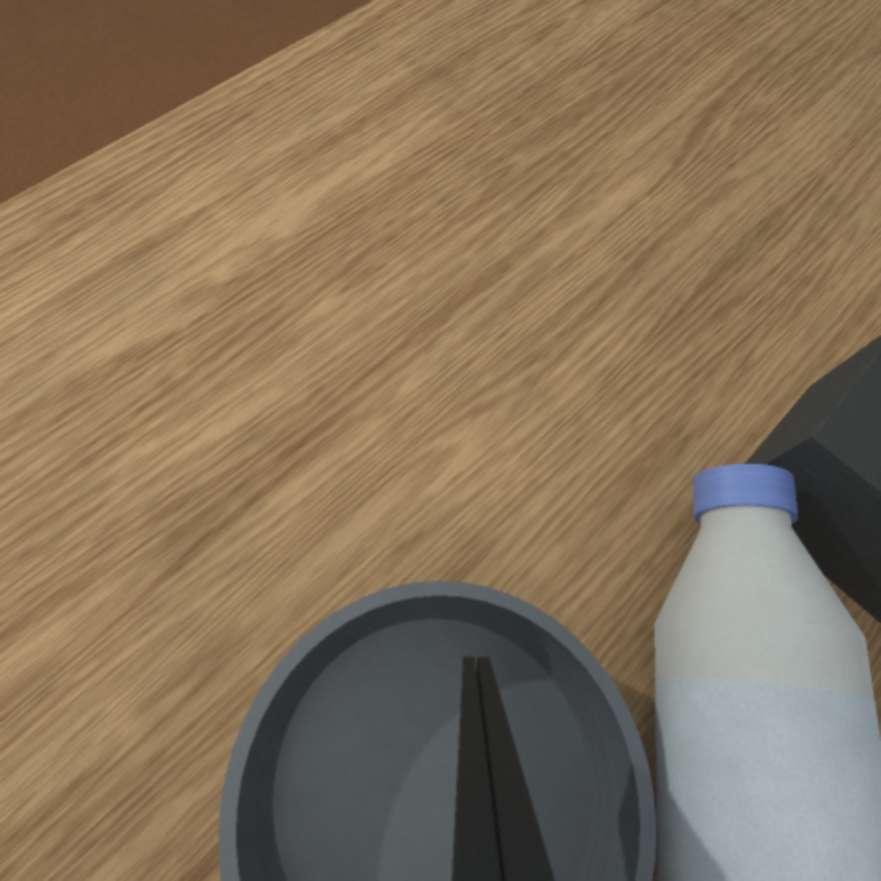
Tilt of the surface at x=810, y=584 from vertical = 61 degrees
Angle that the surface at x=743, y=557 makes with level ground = 41 degrees
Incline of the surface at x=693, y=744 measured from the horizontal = 65 degrees
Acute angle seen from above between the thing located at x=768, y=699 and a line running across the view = 83 degrees
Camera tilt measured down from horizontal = 67 degrees
